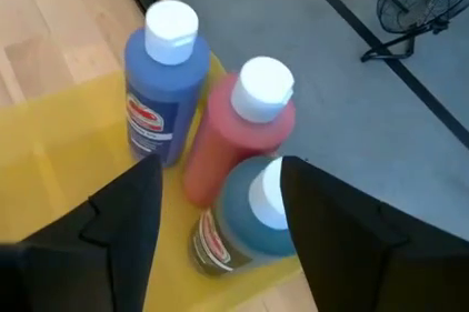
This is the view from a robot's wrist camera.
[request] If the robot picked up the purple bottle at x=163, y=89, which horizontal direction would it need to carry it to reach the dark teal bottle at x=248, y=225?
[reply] right
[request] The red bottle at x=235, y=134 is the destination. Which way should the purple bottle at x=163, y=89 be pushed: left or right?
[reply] right
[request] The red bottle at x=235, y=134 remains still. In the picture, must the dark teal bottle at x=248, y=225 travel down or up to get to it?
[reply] up
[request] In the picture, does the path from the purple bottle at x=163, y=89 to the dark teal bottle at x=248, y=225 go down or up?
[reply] down
